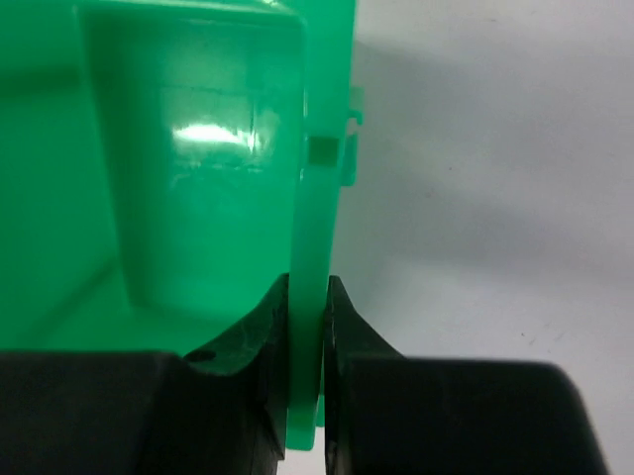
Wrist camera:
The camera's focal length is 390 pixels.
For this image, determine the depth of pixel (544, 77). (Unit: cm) 15.2 centimeters
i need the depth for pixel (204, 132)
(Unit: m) 0.172 meters
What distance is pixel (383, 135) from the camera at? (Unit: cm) 16.6 centimeters
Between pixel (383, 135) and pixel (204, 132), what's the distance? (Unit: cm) 7.9 centimeters
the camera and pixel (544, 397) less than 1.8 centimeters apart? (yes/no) no
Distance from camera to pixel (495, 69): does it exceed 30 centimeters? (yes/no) no
